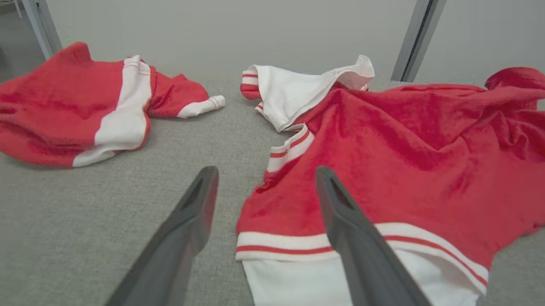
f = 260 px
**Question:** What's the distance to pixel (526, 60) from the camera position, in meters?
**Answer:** About 0.642 meters.

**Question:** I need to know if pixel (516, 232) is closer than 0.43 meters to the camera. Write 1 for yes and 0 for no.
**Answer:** 1

